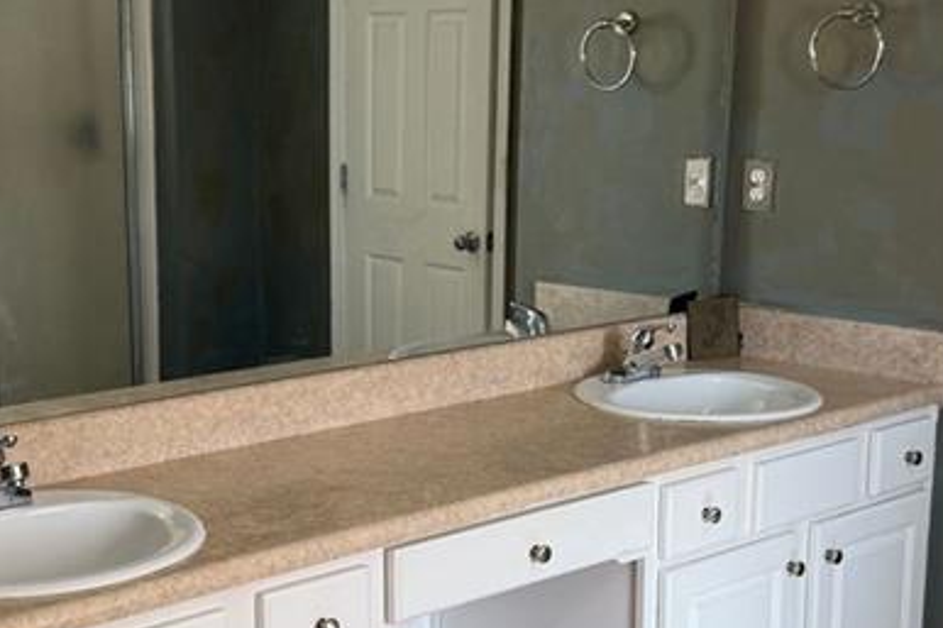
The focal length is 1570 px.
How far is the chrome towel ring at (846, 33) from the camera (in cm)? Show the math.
Edges: (847, 4), (847, 90)
Real size ≈ 17.9 cm
Apparent size = 90 − 4 = 86 px
Distance = focal length × real size ÷ apparent size = 1570 × 17.9 ÷ 86 = 326.8 cm
